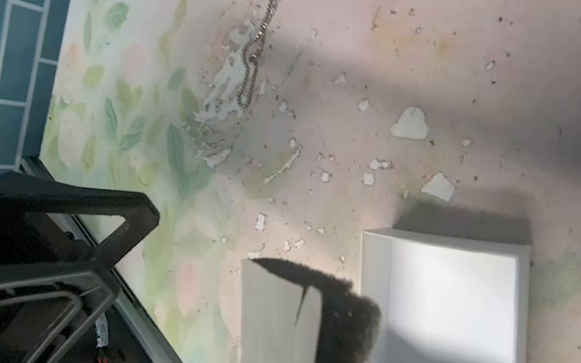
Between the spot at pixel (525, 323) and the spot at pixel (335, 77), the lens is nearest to the spot at pixel (525, 323).
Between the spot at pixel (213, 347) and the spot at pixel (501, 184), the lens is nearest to the spot at pixel (501, 184).
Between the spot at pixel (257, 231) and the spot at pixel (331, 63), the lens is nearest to the spot at pixel (331, 63).
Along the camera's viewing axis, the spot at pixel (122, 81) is 42.4cm out.
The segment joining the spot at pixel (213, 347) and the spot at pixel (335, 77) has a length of 21.6cm.
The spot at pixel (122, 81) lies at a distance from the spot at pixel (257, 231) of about 23.8cm.
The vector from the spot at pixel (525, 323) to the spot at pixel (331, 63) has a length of 16.9cm.
